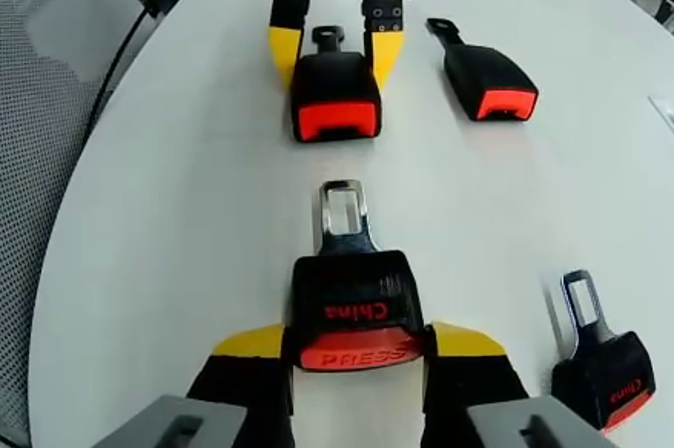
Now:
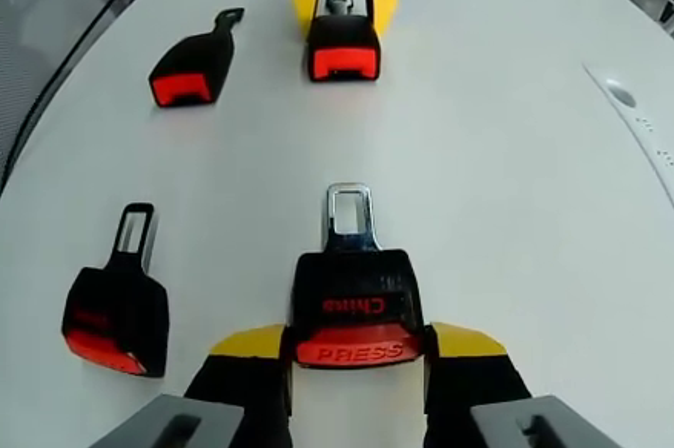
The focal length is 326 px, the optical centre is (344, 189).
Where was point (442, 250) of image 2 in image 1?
[616, 285]
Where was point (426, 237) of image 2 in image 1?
[605, 275]
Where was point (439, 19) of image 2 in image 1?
[534, 49]
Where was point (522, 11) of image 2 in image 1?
[585, 38]
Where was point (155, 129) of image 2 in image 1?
[300, 171]
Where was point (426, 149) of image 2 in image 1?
[583, 193]
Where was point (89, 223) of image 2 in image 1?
[240, 307]
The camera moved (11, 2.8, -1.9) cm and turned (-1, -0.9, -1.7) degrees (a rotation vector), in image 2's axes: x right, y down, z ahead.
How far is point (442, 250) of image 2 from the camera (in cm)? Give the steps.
Match in image 1: (616, 285)
Lens distortion: too large to triangulate
Depth by eye ≈ 15.1 cm
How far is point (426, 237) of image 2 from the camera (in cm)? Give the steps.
Match in image 1: (605, 275)
Lens distortion: too large to triangulate
Depth by eye ≈ 15.6 cm
